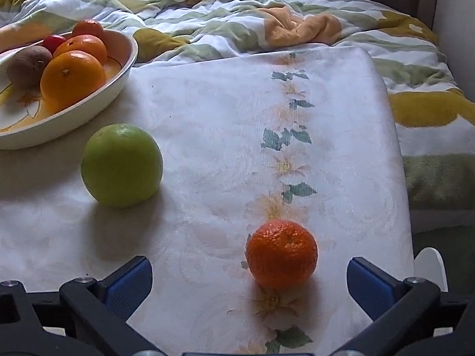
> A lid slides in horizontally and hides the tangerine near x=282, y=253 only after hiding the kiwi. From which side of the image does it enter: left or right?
Left.
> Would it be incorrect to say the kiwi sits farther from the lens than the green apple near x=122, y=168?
No.
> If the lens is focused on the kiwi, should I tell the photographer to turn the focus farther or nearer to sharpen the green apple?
Nearer.
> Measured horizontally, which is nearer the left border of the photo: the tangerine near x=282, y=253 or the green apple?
The green apple.
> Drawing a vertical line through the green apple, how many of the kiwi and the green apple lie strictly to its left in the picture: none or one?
One.
